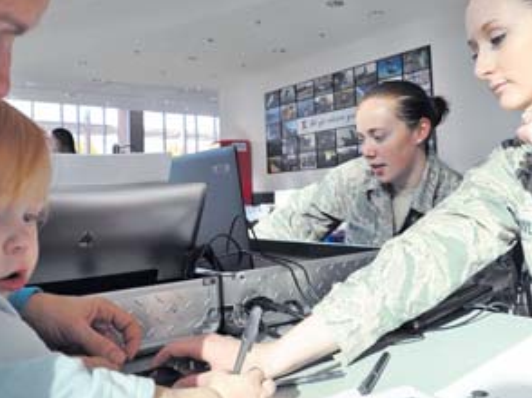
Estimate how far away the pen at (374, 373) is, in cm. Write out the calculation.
Opposite edges: (389, 352), (361, 394)
Physical size across the line of sight ≈ 6.9 cm
Apparent size = √((389 - 361)² + (394 - 352)²) = 50 px
Focal length ≈ 550 px
Distance = focal length × physical size / apparent size = 550 × 6.9 / 50 = 75.9 cm
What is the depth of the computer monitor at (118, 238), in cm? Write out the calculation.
Opposite edges: (39, 242), (197, 232)
Physical size across the line of sight ≈ 27.7 cm
Apparent size = √((197 - 39)² + (242 - 232)²) = 158 px
Distance = focal length × physical size / apparent size = 550 × 27.7 / 158 = 96.4 cm
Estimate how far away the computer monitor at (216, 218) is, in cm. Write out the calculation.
Opposite edges: (200, 151), (222, 271)
Physical size across the line of sight ≈ 29.0 cm
Apparent size = √((222 - 200)² + (271 - 151)²) = 122 px
Distance = focal length × physical size / apparent size = 550 × 29.0 / 122 = 130.7 cm
